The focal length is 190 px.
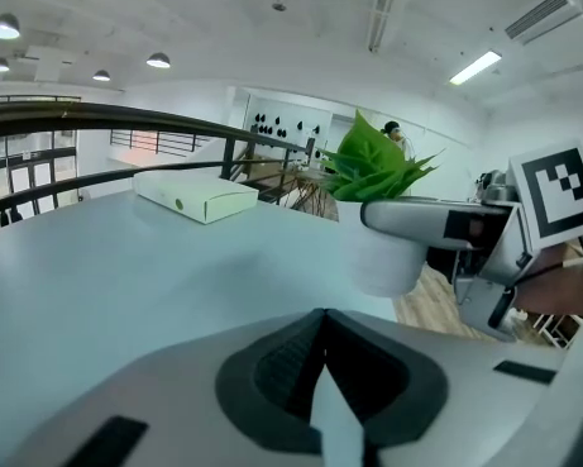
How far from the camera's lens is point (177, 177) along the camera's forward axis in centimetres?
56.8

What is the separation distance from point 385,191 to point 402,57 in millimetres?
4448

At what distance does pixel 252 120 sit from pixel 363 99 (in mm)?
3666

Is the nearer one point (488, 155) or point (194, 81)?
point (488, 155)

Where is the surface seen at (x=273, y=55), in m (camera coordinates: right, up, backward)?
(-0.498, 3.653, -3.005)

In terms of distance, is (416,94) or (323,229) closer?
(323,229)

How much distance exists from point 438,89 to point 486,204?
4.448m

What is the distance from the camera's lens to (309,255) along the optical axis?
0.429m

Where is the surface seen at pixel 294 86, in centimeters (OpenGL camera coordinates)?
(-3.2, 294.6, -321.2)

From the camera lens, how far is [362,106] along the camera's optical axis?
3.014 meters

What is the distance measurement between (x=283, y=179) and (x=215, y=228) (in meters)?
2.198

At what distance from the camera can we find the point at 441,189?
3111mm

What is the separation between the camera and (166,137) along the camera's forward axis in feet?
14.505

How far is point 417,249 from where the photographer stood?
152 millimetres

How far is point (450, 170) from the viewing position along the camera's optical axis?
2918 mm

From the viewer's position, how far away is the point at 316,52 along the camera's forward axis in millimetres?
2793

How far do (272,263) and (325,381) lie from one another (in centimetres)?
22.4

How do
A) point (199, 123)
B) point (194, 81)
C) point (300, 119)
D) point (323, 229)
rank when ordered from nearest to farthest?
point (323, 229)
point (199, 123)
point (194, 81)
point (300, 119)

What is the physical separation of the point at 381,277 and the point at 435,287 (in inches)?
84.03

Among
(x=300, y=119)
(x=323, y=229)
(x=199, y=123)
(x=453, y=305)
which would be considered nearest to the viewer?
(x=323, y=229)

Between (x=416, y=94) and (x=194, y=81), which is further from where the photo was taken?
(x=194, y=81)

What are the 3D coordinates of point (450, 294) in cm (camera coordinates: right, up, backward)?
(165.2, -69.1, -157.3)

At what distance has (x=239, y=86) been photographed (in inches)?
139.27
